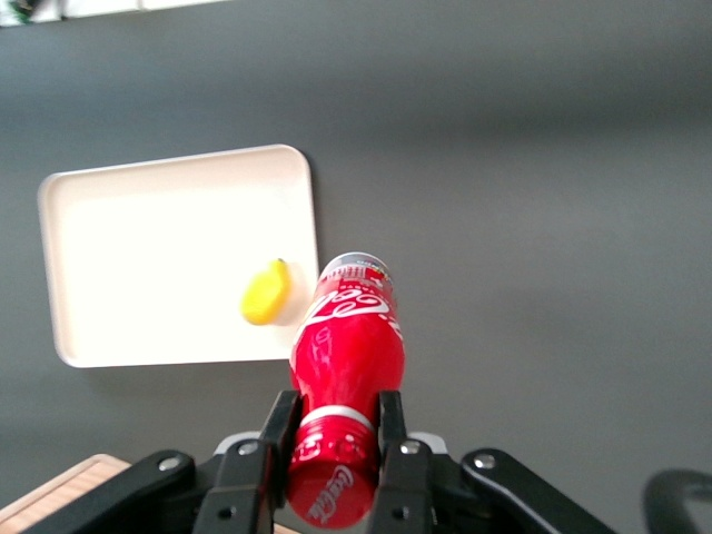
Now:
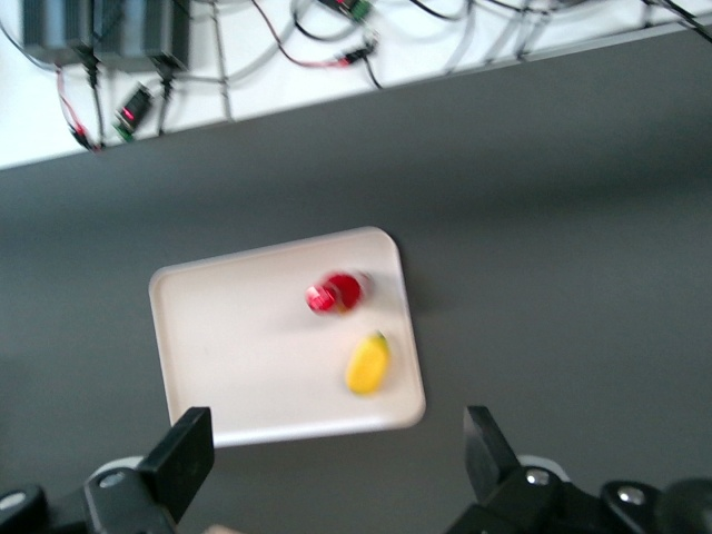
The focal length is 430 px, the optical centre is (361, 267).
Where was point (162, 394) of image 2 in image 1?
[50, 309]
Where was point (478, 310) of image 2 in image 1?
[390, 244]
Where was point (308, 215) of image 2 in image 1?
[218, 125]
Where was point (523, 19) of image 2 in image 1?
out of view
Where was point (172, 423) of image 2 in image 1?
[59, 340]
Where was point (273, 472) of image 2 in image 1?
[161, 400]
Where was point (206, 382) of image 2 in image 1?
[97, 299]
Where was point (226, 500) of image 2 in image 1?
[111, 425]
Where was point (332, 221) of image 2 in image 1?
[243, 134]
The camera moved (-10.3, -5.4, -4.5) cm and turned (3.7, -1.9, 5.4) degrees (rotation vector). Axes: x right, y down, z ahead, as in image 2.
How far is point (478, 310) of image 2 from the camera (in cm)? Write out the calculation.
Match in image 1: (390, 244)
Lens distortion: small
Corrected for the turn = (390, 244) rotated by (-3.7, 1.9, -5.4) degrees = (403, 268)
Shift in x = 403 - 478 = -75 px
Pixels from centre = 403 - 361 = 42 px
Depth = (focal length * move right - pixels from centre * move ahead) / shift = (430 * (-10.3) - 42 * (-4.5)) / (-75) = (-4429 - (-189)) / (-75) = -4240 / (-75) = 56.5 cm
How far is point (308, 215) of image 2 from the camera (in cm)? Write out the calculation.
Match in image 1: (218, 125)
Lens distortion: small
Corrected for the turn = (218, 125) rotated by (-3.7, 1.9, -5.4) degrees = (225, 169)
Shift in x = 225 - 308 = -83 px
Pixels from centre = 225 - 361 = -136 px
Depth = (focal length * move right - pixels from centre * move ahead) / shift = (430 * (-10.3) - (-136) * (-4.5)) / (-83) = (-4429 - 612) / (-83) = -5041 / (-83) = 60.7 cm
